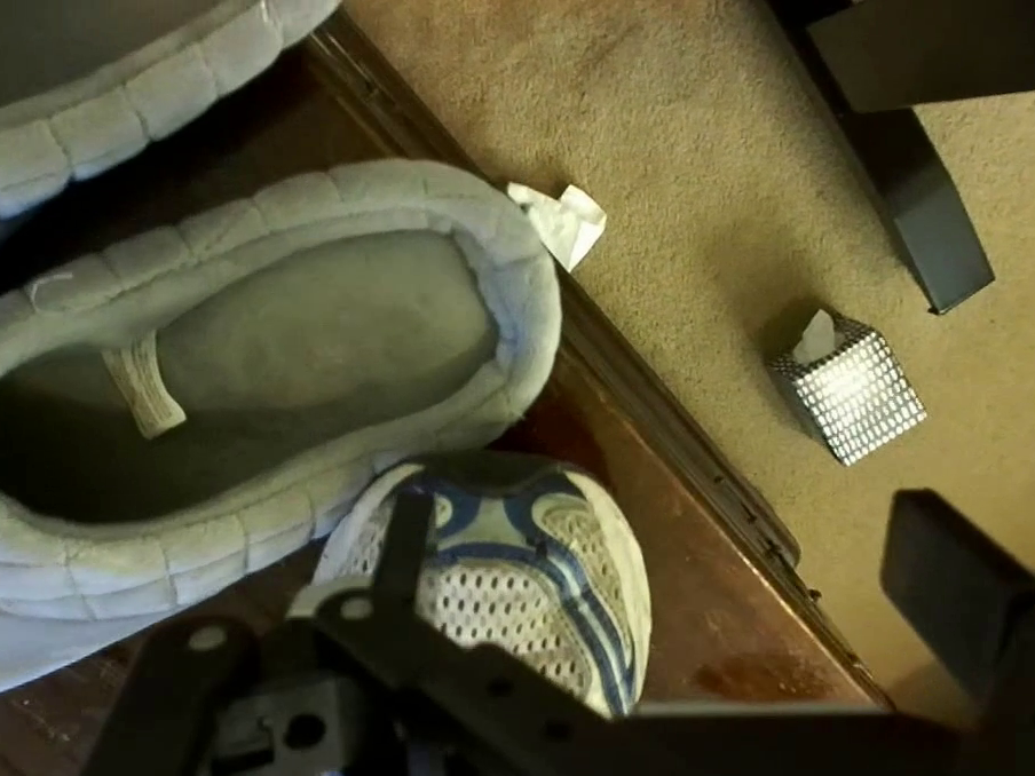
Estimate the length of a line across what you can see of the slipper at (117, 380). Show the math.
Physical size: about 8.7 cm
Edges: (60, 267), (221, 587)
Apparent size = sqrt((221 - 60)^2 + (587 - 267)^2) = 358 px
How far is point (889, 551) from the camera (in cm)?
16.2
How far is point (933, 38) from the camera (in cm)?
61.9
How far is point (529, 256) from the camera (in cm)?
21.9
